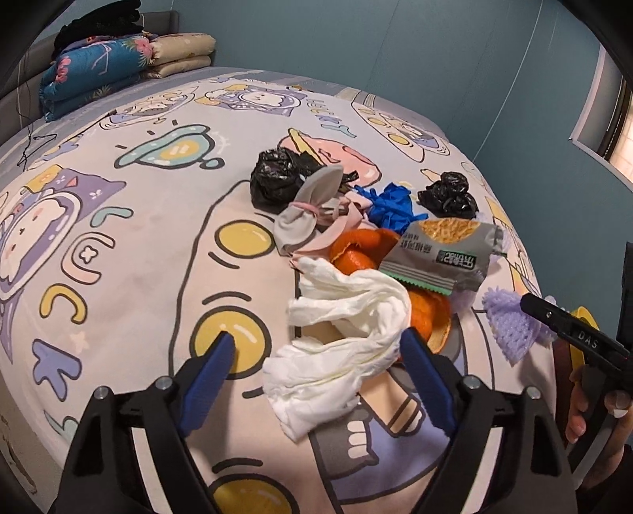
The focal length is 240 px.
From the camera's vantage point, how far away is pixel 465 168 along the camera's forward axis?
1.426 ft

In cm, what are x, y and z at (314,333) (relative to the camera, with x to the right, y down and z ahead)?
(-0.2, 3.8, 14.0)

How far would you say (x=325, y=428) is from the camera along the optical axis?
4.26 inches

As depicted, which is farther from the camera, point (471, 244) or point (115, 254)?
point (115, 254)

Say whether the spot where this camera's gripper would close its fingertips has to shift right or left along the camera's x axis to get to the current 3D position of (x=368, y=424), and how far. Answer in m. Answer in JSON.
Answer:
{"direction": "right", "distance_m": 0.029}

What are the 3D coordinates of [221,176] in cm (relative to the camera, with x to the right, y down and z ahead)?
(-10.5, -10.3, 24.1)

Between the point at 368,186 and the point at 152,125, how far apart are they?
39.4 centimetres

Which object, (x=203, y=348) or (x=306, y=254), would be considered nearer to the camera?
(x=203, y=348)

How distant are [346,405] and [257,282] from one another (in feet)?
0.316

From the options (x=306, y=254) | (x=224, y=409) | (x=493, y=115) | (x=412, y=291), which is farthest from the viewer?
(x=493, y=115)

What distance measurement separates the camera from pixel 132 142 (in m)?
0.264

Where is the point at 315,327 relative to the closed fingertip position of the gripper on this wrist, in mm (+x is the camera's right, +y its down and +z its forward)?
(-1, 0, 11)

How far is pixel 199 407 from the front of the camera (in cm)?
6.7

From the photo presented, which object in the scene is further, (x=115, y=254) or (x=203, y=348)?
(x=115, y=254)

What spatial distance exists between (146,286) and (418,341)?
16.7cm

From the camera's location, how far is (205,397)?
0.074m

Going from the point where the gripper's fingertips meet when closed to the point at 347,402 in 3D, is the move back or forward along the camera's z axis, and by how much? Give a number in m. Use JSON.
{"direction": "back", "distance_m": 0.030}

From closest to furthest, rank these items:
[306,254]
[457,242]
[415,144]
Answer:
[457,242] → [306,254] → [415,144]

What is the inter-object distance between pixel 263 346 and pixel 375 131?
484 millimetres

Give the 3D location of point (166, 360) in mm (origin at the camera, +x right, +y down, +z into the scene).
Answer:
(-85, 52, 112)

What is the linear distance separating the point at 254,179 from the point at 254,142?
14.6cm

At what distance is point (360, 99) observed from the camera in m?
0.952

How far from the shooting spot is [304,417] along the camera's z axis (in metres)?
0.098

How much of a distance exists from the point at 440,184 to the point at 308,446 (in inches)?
11.93

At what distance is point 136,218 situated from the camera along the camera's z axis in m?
0.172

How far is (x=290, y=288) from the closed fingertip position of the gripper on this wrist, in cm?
4.2

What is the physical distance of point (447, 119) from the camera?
1188 millimetres
